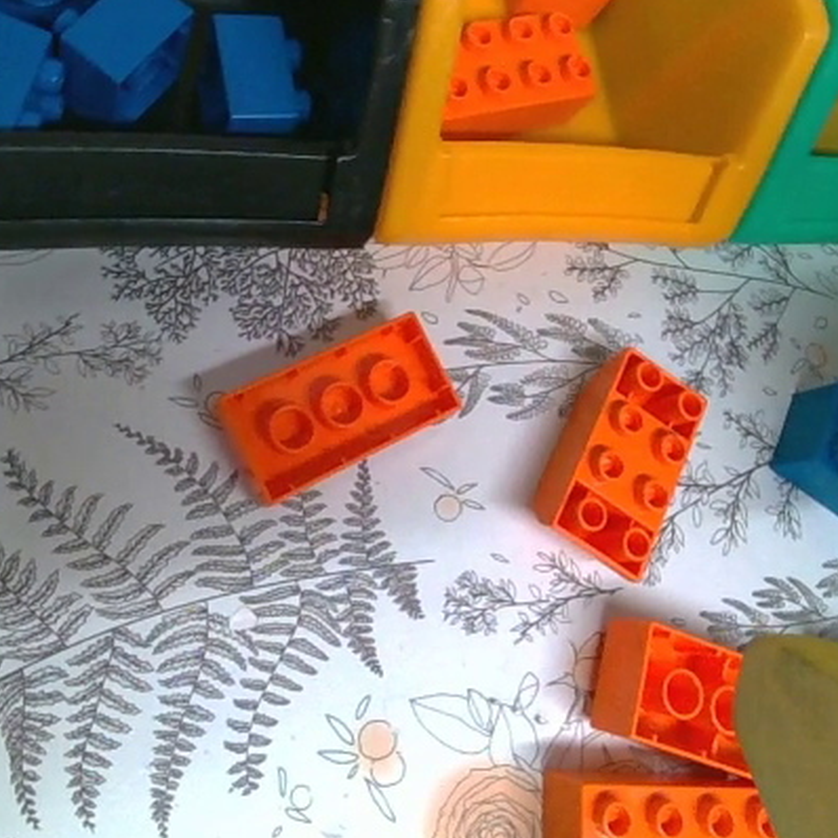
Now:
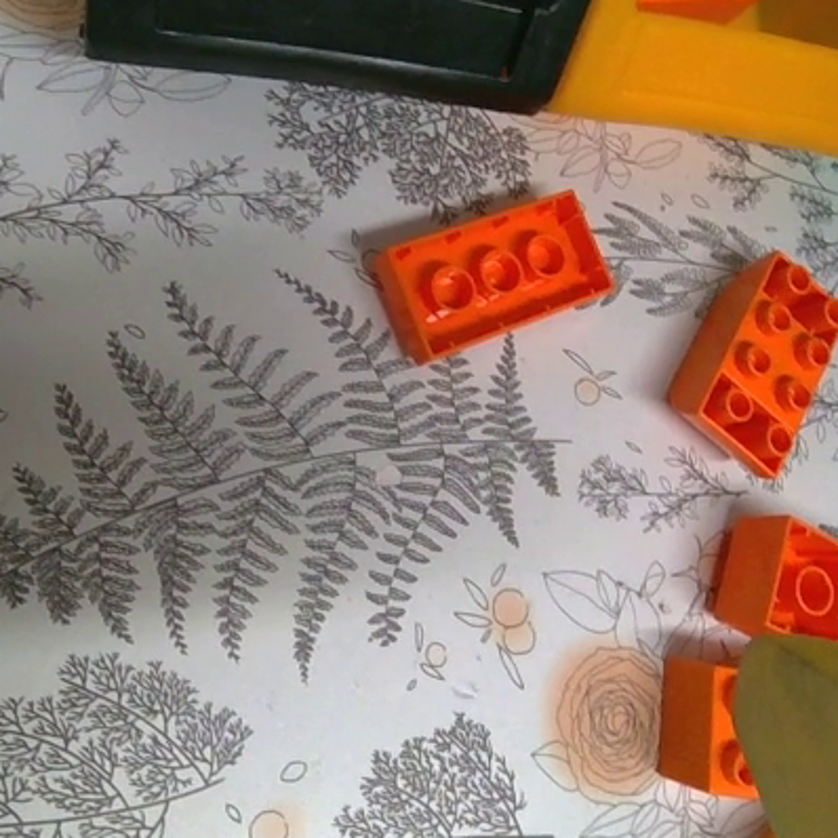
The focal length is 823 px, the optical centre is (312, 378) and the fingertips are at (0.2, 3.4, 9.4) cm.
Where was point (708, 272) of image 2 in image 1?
[570, 368]
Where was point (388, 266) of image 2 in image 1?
[227, 411]
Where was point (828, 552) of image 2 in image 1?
[696, 651]
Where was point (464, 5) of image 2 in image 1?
[266, 159]
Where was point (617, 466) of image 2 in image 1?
[484, 580]
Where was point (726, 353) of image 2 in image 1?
[580, 459]
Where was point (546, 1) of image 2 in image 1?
[347, 147]
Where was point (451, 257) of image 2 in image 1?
[291, 395]
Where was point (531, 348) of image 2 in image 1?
[386, 471]
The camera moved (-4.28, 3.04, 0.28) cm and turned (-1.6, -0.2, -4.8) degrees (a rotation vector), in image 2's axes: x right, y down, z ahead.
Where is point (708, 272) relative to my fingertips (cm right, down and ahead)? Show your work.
In image 1: (570, 368)
Lens distortion: small
Without the rotation = (570, 368) rotated by (1.6, 0.2, 4.8) degrees = (574, 367)
Shift in x = 574 - 708 = -134 px
Pixels from centre = 574 - 312 = 262 px
Depth = (focal length * move right - pixels from centre * move ahead) / shift = (823 * (-4.28) - 262 * 0.28) / (-134) = (-3522.44 - 73.36) / (-134) = -3595.8 / (-134) = 26.8 cm
Right of the camera = (x - centre x) * depth / focal length = (708 - 312) * 26.8 / 823 = 12.9 cm
Down from the camera = (y - centre y) * depth / focal length = (272 - 378) * 26.8 / 823 = -3.5 cm
From the fingertips = (right, down, depth) - fingertips = (12.9, -3.5, 26.8) - (0.2, 3.4, 9.4) = (12.7, -6.9, 17.4) cm
Between the fingers? no
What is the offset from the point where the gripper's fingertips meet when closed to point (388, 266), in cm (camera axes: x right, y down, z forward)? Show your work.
In image 1: (227, 411)
Lens distortion: small
Without the rotation = (227, 411) rotated by (1.6, 0.2, 4.8) degrees = (228, 381)
Shift in x = 228 - 388 = -160 px
Pixels from centre = 228 - 312 = -84 px
Depth = (focal length * move right - pixels from centre * move ahead) / shift = (823 * (-4.28) - (-84) * 0.28) / (-160) = (-3522.44 - (-23.52)) / (-160) = -3498.92 / (-160) = 21.9 cm
Right of the camera = (x - centre x) * depth / focal length = (388 - 312) * 21.9 / 823 = 2.0 cm
Down from the camera = (y - centre y) * depth / focal length = (266 - 378) * 21.9 / 823 = -3.0 cm
From the fingertips = (right, down, depth) - fingertips = (2.0, -3.0, 21.9) - (0.2, 3.4, 9.4) = (1.8, -6.4, 12.5) cm
Between the fingers? no
